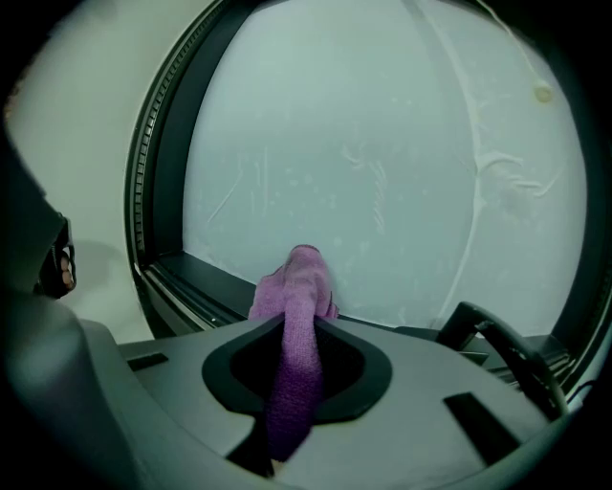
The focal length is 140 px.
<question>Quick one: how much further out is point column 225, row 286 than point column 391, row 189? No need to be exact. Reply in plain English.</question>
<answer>54 mm behind.</answer>
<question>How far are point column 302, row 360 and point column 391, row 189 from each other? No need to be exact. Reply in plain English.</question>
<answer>~151 mm</answer>
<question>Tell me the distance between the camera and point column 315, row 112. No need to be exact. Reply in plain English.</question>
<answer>Somewhere near 119 mm.</answer>
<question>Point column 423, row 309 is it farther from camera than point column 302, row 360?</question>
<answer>yes</answer>
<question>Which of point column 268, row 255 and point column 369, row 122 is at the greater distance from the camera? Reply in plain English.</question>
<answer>Point column 268, row 255 is further away.</answer>
